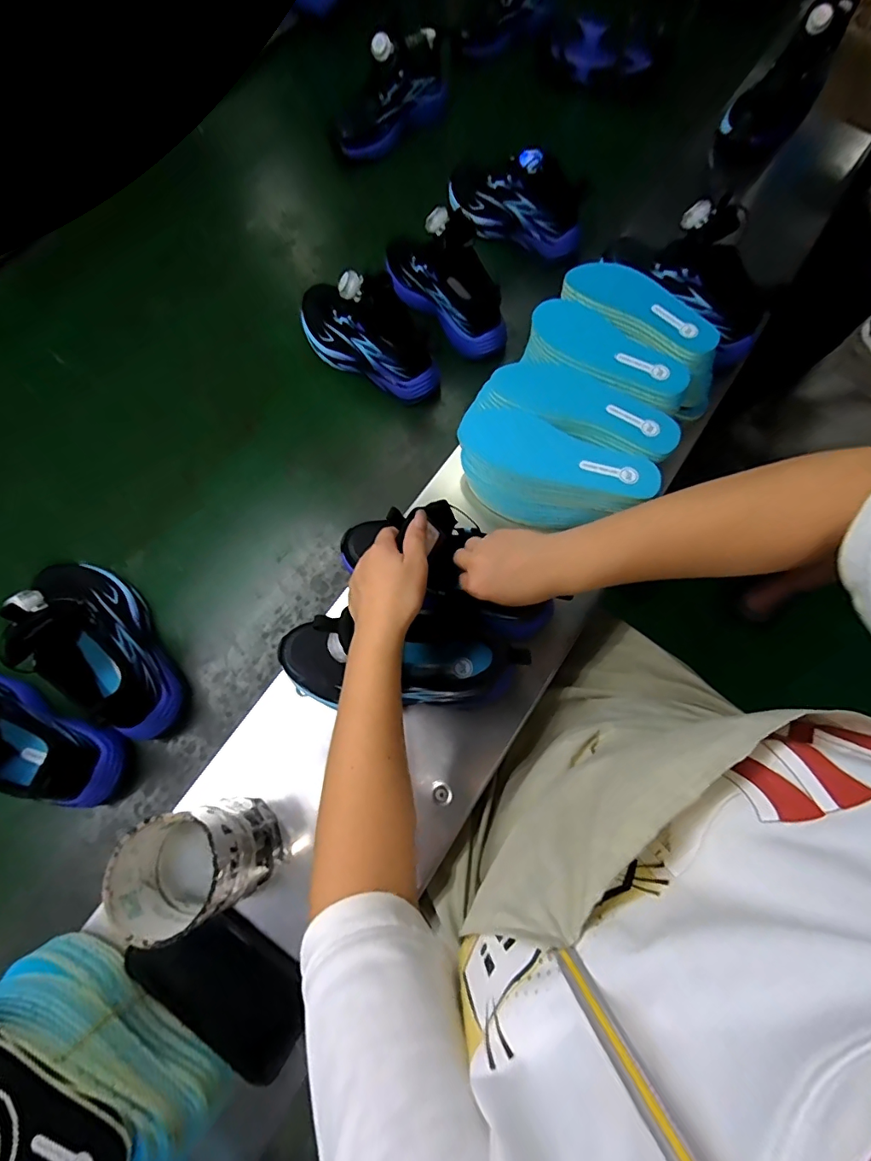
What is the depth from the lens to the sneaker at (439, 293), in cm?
61.3
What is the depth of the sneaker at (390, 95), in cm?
73.1
